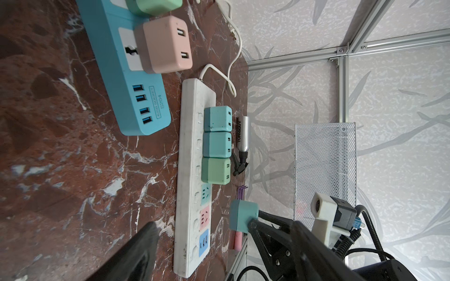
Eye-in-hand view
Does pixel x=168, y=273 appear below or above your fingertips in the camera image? below
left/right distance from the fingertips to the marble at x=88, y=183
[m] left by 0.126 metres
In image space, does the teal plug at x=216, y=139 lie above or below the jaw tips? above
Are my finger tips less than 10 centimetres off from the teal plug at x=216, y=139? no
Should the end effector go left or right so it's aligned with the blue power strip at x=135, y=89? left
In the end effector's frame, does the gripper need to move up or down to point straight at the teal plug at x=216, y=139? down
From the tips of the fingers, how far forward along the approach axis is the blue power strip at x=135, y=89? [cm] 10.5 centimetres
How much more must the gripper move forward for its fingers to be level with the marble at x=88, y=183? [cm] 5.5 centimetres
